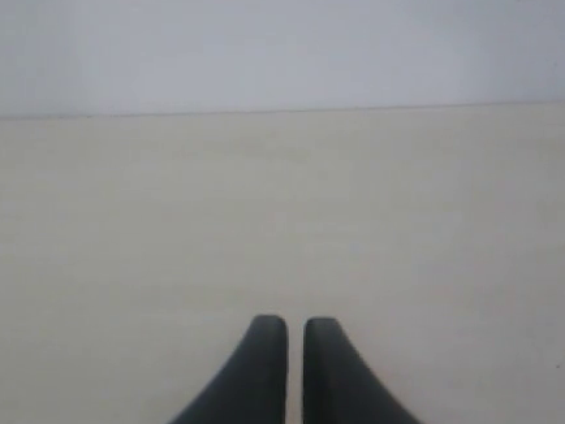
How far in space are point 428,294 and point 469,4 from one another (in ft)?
0.889

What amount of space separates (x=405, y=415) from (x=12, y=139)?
1.841 feet

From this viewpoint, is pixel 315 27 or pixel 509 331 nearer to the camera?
pixel 509 331

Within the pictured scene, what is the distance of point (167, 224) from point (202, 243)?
3.8cm

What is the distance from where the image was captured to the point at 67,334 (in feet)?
1.161

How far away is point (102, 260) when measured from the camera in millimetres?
409

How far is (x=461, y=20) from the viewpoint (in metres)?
0.519

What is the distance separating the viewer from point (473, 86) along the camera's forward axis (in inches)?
21.62

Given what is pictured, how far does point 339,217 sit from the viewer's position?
430 mm

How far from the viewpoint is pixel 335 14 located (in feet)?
1.718

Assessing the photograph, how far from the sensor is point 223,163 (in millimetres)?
508

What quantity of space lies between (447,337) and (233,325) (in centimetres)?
11.3

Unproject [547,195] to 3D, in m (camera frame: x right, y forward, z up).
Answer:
(0.181, 0.433, 0.011)

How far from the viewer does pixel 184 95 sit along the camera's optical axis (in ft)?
1.883

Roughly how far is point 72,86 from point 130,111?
5.3 cm

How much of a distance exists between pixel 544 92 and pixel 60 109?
0.429m

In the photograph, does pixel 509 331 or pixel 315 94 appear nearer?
pixel 509 331

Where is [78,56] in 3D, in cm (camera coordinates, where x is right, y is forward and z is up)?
(-17.4, 56.0, 13.3)

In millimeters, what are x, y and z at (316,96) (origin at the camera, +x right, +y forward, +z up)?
(31, 566, 102)

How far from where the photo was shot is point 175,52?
552 millimetres

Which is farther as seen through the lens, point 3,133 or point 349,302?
point 3,133
